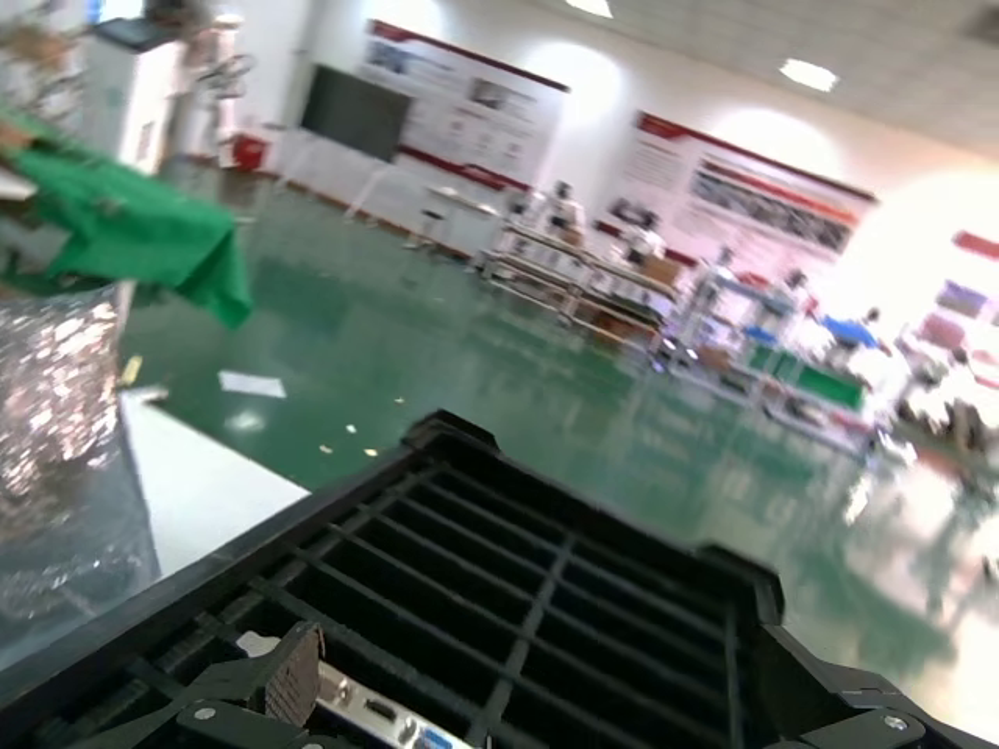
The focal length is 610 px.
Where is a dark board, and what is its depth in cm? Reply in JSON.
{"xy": [355, 113], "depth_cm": 679.2}
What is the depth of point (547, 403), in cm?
398.9
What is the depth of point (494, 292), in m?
6.790
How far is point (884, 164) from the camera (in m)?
5.794
